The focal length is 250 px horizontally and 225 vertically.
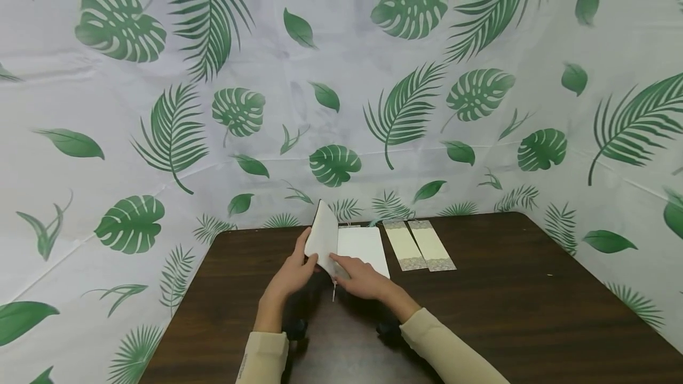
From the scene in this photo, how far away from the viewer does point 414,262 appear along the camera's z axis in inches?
27.20

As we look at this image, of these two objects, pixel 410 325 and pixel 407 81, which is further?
pixel 407 81

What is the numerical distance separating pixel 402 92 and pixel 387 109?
0.182 feet

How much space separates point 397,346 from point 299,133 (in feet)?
1.90

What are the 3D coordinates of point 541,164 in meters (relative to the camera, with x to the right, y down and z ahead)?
(0.600, -0.094, 0.753)

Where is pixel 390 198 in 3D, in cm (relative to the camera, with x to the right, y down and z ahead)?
(16.9, 2.1, 81.9)

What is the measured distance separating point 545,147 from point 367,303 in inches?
27.05

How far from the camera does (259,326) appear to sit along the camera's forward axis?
0.44 meters

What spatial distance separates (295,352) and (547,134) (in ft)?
2.89

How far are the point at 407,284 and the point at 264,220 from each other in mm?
486

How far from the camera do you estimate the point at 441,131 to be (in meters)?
0.69

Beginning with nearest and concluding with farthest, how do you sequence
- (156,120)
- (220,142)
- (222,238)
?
(156,120) < (220,142) < (222,238)

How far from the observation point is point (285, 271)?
1.685 ft

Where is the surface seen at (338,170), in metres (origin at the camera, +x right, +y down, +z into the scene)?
(0.000, -0.073, 0.741)

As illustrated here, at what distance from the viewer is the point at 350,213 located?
2.747 feet

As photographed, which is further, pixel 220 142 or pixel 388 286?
pixel 220 142

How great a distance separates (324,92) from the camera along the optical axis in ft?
2.03

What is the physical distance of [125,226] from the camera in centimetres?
53.1

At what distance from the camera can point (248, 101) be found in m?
0.63

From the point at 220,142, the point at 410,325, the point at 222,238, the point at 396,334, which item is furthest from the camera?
the point at 222,238

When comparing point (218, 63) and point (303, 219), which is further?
point (303, 219)

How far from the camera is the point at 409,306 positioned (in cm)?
47.7

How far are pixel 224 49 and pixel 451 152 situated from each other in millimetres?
638
